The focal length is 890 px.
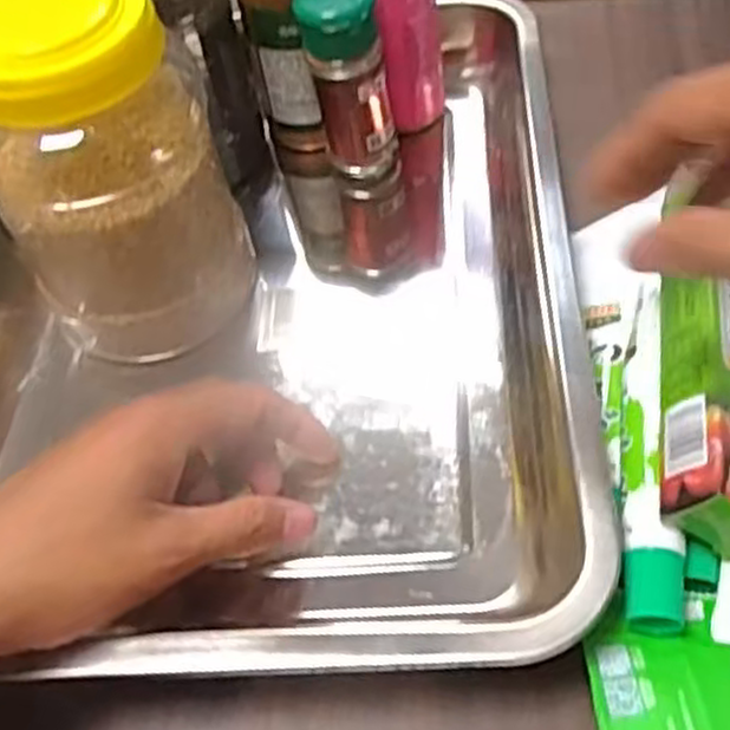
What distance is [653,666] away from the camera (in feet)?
1.023

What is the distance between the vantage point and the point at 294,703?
33.8cm

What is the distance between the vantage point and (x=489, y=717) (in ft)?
1.076

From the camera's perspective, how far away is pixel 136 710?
0.347 metres

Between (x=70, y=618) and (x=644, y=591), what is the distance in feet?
0.629

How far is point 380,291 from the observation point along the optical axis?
0.596 meters

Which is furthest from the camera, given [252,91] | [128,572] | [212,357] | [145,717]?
[252,91]

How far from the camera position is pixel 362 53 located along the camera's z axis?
44.0 cm

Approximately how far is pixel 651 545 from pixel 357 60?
10.84 inches

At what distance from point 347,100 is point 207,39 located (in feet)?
0.252

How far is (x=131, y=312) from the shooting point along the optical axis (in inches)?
16.32

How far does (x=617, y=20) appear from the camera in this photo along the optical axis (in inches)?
22.01

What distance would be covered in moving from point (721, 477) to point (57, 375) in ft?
1.015

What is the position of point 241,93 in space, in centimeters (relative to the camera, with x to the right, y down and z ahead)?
(-6.9, -15.2, 49.1)

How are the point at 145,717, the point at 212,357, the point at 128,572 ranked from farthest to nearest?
the point at 212,357 → the point at 145,717 → the point at 128,572

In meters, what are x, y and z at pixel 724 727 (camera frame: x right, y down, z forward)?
(0.120, 0.120, 0.296)

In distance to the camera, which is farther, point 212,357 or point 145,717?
point 212,357

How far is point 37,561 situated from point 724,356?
246mm

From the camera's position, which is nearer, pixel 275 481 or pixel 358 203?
pixel 275 481

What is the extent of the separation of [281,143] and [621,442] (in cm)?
28.0

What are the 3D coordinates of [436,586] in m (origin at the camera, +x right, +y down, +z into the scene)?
(0.029, 0.087, 0.355)

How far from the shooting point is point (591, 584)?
0.301 metres

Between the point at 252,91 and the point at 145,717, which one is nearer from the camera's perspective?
the point at 145,717
